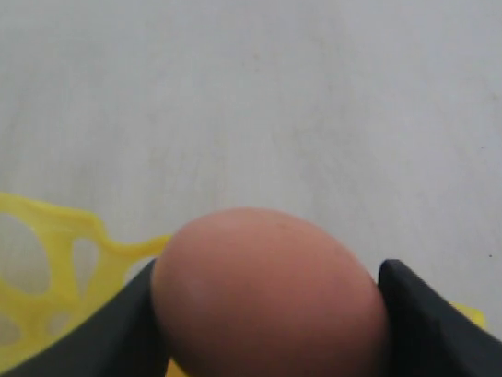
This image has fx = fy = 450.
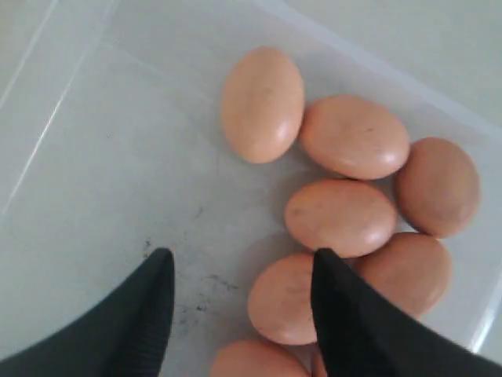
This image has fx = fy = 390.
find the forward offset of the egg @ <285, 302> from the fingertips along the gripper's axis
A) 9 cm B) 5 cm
B)
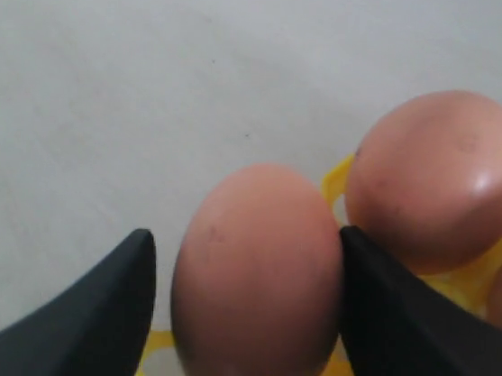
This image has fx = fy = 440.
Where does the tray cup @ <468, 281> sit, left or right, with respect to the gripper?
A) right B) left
A)
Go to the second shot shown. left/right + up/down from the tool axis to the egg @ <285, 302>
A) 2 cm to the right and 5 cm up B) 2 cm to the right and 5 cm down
B)
